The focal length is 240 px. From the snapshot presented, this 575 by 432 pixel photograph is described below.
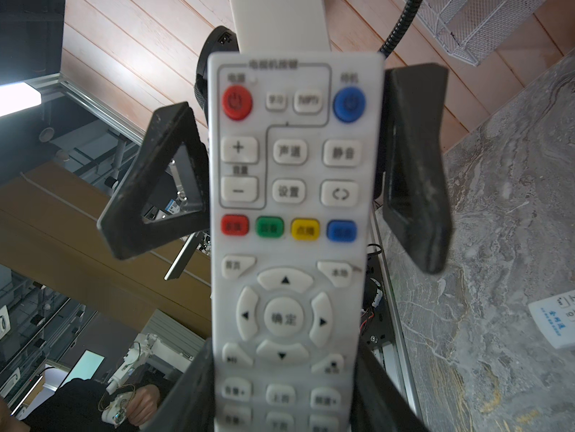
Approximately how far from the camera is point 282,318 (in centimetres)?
7.1

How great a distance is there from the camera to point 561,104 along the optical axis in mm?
408

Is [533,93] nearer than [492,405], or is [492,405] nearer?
[492,405]

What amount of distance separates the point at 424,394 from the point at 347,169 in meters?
0.419

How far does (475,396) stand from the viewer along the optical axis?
1.009 ft

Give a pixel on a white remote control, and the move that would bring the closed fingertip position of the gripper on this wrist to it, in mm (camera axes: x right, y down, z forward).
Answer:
(287,209), offset (5, -51, -27)

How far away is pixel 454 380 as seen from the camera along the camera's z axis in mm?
334

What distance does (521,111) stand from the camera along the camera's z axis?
461 mm

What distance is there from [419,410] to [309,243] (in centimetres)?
41.3

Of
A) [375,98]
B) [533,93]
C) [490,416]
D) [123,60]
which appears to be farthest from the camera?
[123,60]

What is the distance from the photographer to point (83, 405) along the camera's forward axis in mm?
772

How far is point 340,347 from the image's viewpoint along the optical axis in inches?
2.87

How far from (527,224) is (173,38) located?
77.7cm

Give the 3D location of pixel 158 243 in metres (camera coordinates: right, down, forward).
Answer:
(-0.055, 0.011, 0.101)

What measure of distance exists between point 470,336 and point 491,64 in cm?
52.5

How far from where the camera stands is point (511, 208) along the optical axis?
387 mm

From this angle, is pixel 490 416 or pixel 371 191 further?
pixel 490 416

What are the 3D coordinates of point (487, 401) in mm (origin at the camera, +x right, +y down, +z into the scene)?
(236, 204, 297)
